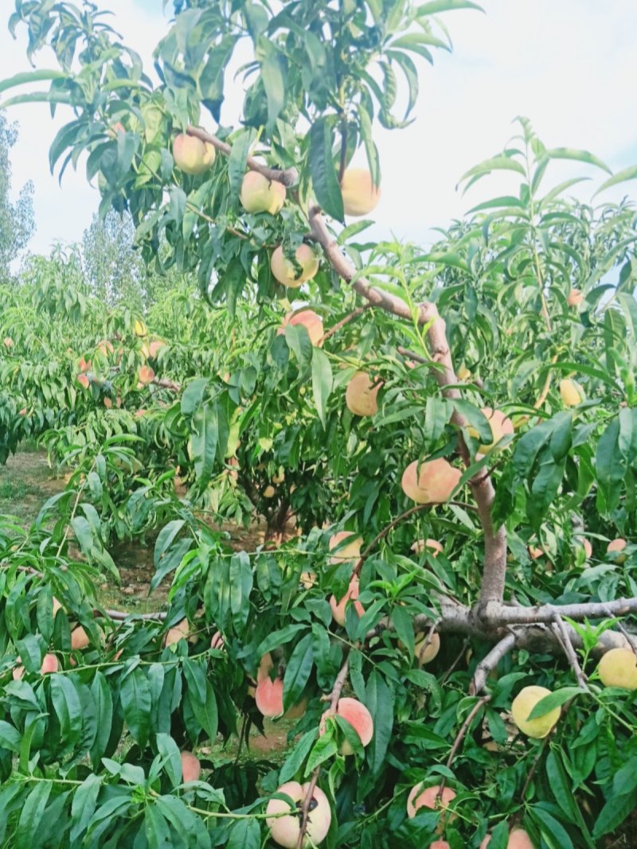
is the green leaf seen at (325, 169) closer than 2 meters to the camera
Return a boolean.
true

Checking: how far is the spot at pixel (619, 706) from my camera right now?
around 1.29 meters

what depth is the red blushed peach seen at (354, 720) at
around 1.38 meters

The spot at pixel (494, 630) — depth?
around 1.55 meters

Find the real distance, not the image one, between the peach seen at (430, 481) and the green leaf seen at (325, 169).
around 0.47 meters

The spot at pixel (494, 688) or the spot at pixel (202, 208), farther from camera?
the spot at pixel (202, 208)

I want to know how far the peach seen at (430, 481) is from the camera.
around 1.50 meters

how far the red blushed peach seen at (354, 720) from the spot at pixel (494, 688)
around 0.21 meters

